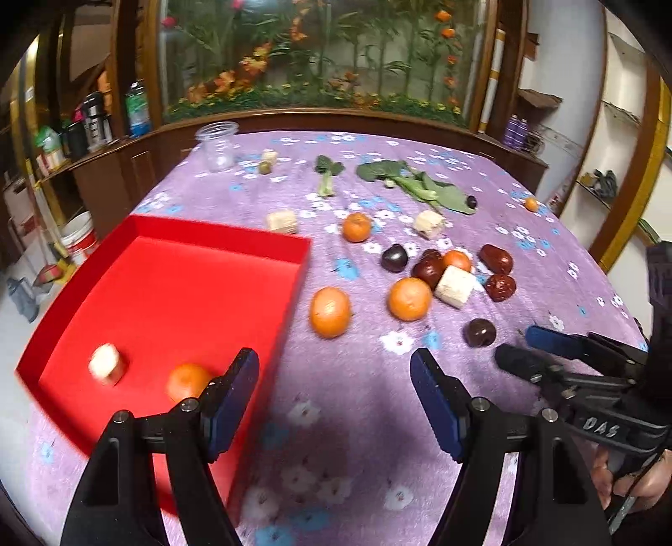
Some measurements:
What gripper opening do I need for the orange seen at (409,298)?
35 millimeters.
How far does the orange seen at (409,298) lie from the point of view of this shot?
196 millimeters.
